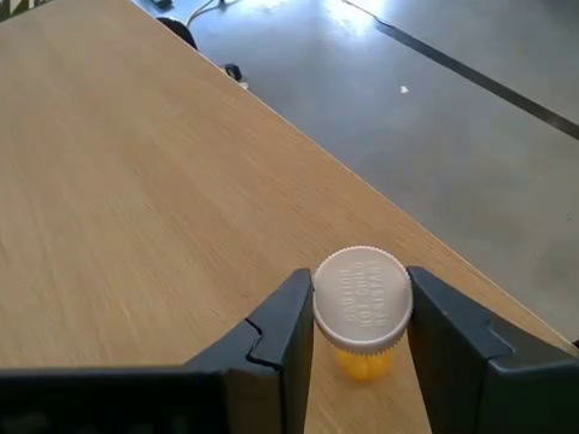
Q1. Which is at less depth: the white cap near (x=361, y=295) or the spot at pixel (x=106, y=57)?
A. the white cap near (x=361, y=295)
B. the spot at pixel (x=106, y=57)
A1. A.

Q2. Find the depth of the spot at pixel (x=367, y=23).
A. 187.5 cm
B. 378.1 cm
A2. A.

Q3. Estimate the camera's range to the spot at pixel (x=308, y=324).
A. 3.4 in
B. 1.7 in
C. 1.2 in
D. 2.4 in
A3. A.

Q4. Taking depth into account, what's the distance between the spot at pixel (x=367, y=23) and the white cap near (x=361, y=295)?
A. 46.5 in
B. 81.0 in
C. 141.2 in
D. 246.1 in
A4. B.

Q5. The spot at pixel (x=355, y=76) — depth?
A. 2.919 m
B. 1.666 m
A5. B.

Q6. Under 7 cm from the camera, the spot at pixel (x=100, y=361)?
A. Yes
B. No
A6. B.

